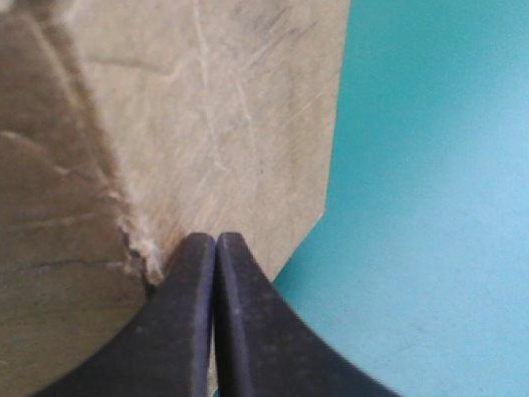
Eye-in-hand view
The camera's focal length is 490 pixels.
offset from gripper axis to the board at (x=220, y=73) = right: 0.1 cm and up: 4.6 cm
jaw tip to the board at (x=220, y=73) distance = 4.8 cm
